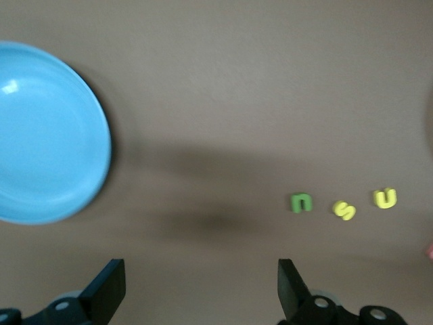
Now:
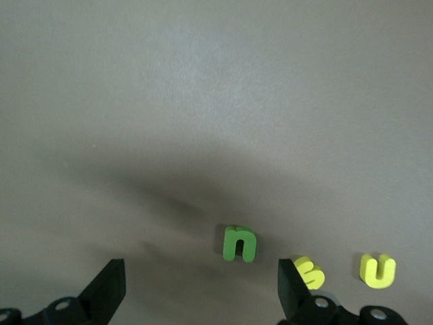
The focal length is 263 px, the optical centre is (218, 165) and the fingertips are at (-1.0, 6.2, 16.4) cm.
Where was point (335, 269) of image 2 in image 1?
[360, 203]
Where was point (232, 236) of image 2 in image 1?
[295, 199]
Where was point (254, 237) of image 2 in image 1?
[310, 196]
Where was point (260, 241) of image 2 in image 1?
[314, 198]
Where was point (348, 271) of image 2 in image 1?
[368, 202]
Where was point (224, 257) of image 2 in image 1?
[294, 211]
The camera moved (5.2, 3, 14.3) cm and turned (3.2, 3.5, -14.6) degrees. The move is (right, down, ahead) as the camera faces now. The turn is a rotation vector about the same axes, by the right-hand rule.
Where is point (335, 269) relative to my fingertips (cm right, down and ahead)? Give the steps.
Same point in image 1: (360, 203)
Lens distortion: small
With the camera's turn undone = (360, 203) rotated by (-3.2, -3.5, 14.6) degrees = (326, 249)
Parallax in y = 249 - 269 = -20 px
Pixels from centre = 249 - 165 = 84 px
Depth = (focal length · move down - pixels from centre · move ahead) / parallax = (263 · 3 - 84 · 14.3) / (-20) = (789 - 1201.2) / (-20) = -412.2 / (-20) = 20.6 cm
Right of the camera = (x - centre x) · depth / focal length = (335 - 218) · 20.6 / 263 = 9.2 cm
Down from the camera = (y - centre y) · depth / focal length = (269 - 165) · 20.6 / 263 = 8.1 cm
Offset = (right, down, depth) - fingertips = (9.2, 8.1, 20.6) - (-1.0, 6.2, 16.4) = (10.2, 1.9, 4.2) cm
Is that point where the fingertips would close? no
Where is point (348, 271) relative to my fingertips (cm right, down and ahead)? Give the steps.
Same point in image 1: (368, 202)
Lens distortion: small
With the camera's turn undone = (368, 202) rotated by (-3.2, -3.5, 14.6) degrees = (334, 250)
Parallax in y = 250 - 271 = -21 px
Pixels from centre = 250 - 165 = 85 px
Depth = (focal length · move down - pixels from centre · move ahead) / parallax = (263 · 3 - 85 · 14.3) / (-21) = (789 - 1215.5) / (-21) = -426.5 / (-21) = 20.3 cm
Right of the camera ≈ 10.2 cm
Down from the camera ≈ 8.3 cm
Offset = (right, down, depth) - fingertips = (10.2, 8.3, 20.3) - (-1.0, 6.2, 16.4) = (11.2, 2.1, 3.9) cm
Is that point where the fingertips would close? no
